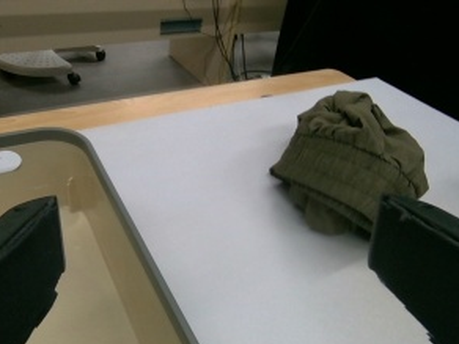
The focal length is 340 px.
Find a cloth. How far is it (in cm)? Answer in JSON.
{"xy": [349, 168], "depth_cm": 29.5}
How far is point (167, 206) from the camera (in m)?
0.364
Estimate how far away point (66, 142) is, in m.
0.294
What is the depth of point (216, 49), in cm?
174.7
